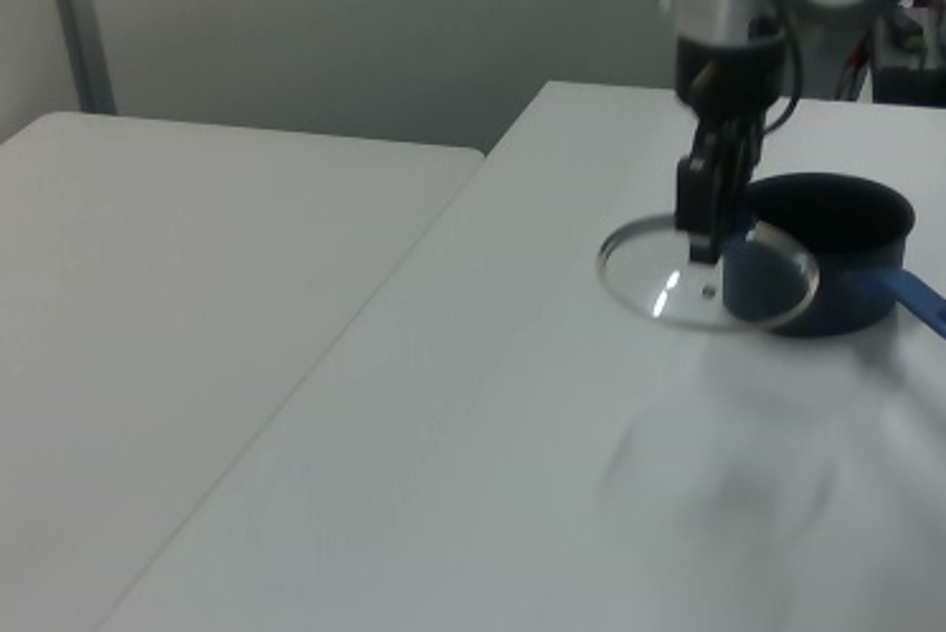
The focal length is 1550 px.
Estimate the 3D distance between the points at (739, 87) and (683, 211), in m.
0.095
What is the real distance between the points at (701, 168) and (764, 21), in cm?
10.5
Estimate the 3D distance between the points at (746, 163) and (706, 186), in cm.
8.9
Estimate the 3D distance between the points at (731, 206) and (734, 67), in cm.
15.5
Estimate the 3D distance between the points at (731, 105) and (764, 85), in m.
0.026
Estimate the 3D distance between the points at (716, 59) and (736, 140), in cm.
6.3
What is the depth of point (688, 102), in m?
1.083
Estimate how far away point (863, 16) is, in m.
0.914
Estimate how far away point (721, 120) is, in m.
1.076
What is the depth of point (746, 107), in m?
1.069
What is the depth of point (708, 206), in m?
1.091
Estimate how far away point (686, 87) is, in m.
1.079
